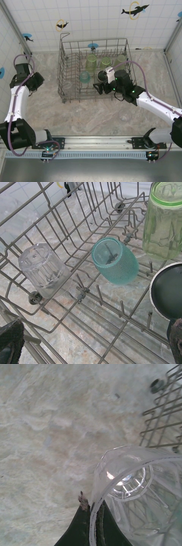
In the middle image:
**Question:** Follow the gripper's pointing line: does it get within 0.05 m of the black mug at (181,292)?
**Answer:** No

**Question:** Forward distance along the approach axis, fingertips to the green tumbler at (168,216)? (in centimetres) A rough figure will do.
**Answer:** 17

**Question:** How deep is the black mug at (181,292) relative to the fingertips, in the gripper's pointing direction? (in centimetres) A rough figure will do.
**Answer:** 8

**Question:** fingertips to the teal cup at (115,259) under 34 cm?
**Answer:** Yes

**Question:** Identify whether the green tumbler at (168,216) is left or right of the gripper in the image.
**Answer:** right

